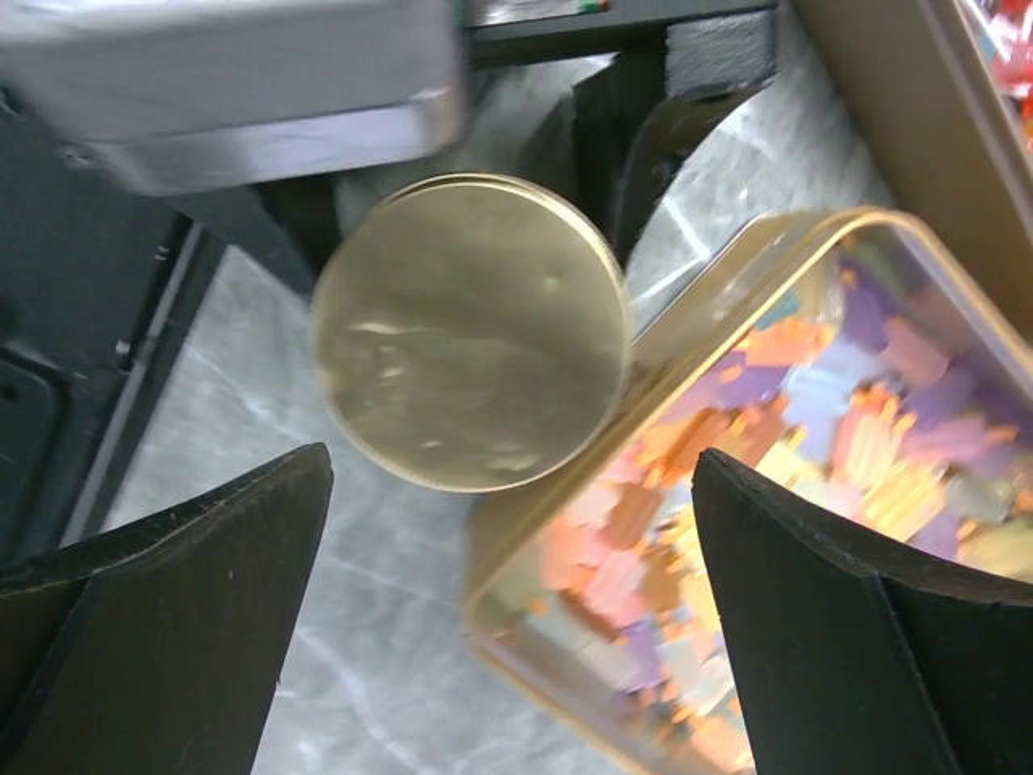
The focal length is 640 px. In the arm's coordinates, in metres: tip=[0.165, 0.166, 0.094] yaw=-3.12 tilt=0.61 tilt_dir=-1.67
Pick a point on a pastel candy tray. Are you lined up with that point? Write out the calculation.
Pastel candy tray: pixel (833, 354)
Going straight down, the gripper lands at: (503, 433)
Gap right in the image ≈ 0.120 m
Gap up in the image ≈ 0.006 m
Image right, in the arm's axes = (cos(yaw), sin(yaw)) = (cos(-3.12), sin(-3.12)) = (-1.000, -0.022)
Image up, in the arm's axes = (-sin(yaw), cos(yaw)) = (0.022, -1.000)
Move = gap right × image right + gap up × image up = 0.120 × (-1.000, -0.022) + 0.006 × (0.022, -1.000) = (-0.120, -0.009) m
Goal = tip + move = (0.165, 0.166) + (-0.120, -0.009) = (0.045, 0.157) m
Length of the move = √((-0.120)² + (-0.009)²) = 0.120 m
Lined up (within 0.02 m)? 0.120 ≥ 0.02, so no
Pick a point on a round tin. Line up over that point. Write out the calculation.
Round tin: pixel (472, 310)
Going straight down, the gripper lands at: (503, 433)
Gap right in the image ≈ -0.007 m
Gap up in the image ≈ 0.033 m
Image right, in the arm's axes = (cos(yaw), sin(yaw)) = (cos(-3.12), sin(-3.12)) = (-1.000, -0.022)
Image up, in the arm's axes = (-sin(yaw), cos(yaw)) = (0.022, -1.000)
Move = gap right × image right + gap up × image up = -0.007 × (-1.000, -0.022) + 0.033 × (0.022, -1.000) = (0.008, -0.033) m
Goal = tip + move = (0.165, 0.166) + (0.008, -0.033) = (0.173, 0.133) m
Length of the move = √(0.008² + (-0.033)²) = 0.034 m
Lined up before the move (within 0.02 m)? 0.034 ≥ 0.02, so no
